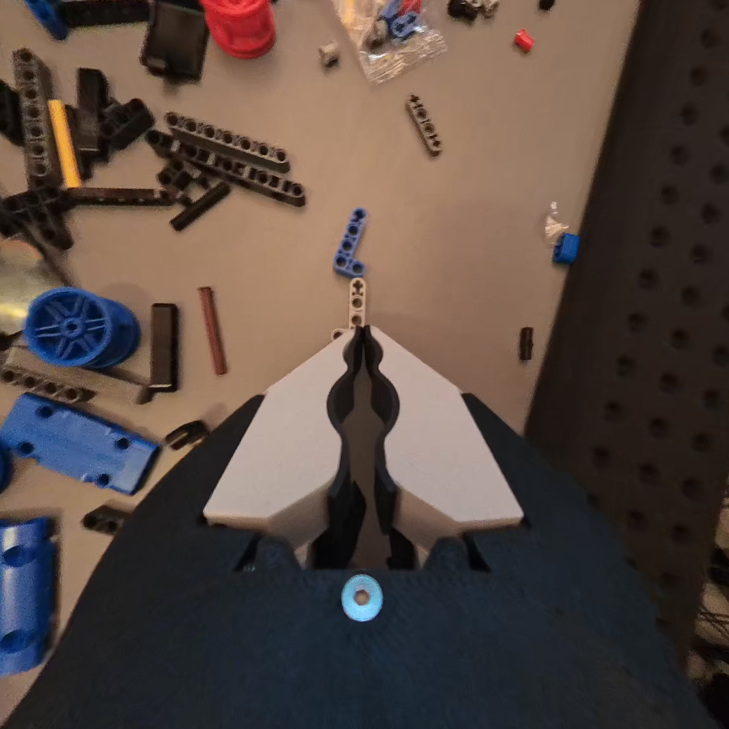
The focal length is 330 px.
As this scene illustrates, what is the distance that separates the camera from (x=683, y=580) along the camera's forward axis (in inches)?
5.96

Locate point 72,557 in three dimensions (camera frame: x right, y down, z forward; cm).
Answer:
(-12.3, 8.1, 14.2)

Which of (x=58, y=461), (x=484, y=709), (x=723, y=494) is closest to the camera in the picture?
(x=484, y=709)

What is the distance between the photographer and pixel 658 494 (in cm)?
15.2

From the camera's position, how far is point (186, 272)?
153 millimetres

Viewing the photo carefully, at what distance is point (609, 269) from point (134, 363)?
0.223m

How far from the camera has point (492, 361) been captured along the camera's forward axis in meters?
0.168

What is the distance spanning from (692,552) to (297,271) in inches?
8.81

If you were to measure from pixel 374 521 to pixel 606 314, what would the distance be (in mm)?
145

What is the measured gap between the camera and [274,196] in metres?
0.156

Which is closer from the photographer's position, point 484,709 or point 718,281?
point 484,709

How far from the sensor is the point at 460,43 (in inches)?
6.84

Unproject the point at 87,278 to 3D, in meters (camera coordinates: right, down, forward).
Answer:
(-0.121, -0.038, 0.147)

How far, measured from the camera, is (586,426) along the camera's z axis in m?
0.151

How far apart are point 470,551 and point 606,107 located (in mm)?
241

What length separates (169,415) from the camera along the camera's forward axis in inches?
5.87

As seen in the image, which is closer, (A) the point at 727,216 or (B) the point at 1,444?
(B) the point at 1,444

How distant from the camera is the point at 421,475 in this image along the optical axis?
72 millimetres

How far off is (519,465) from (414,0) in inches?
8.61

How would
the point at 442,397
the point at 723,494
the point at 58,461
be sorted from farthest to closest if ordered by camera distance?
the point at 723,494 > the point at 58,461 > the point at 442,397

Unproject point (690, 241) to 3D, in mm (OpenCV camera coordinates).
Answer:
(156, -59, 160)

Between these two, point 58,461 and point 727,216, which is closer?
point 58,461

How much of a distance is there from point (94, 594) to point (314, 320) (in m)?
0.122
